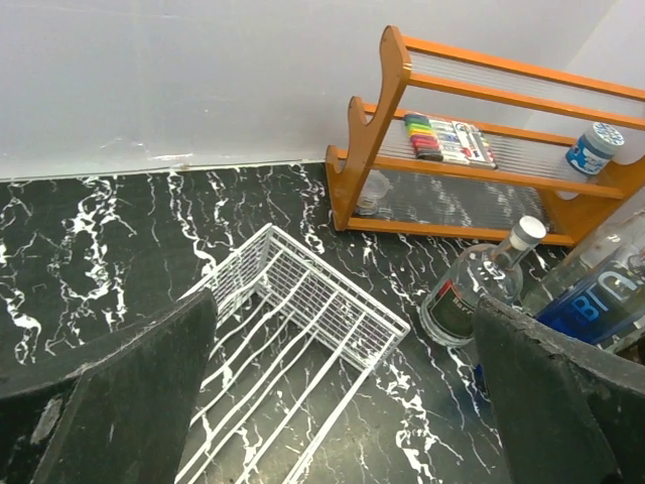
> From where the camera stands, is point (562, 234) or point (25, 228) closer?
point (25, 228)
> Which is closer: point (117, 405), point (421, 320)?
point (117, 405)
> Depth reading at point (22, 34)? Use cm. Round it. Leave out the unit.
53
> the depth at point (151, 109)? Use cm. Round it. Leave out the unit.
66
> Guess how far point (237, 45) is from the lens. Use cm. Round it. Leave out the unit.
63
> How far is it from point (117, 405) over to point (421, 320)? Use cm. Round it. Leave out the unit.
60
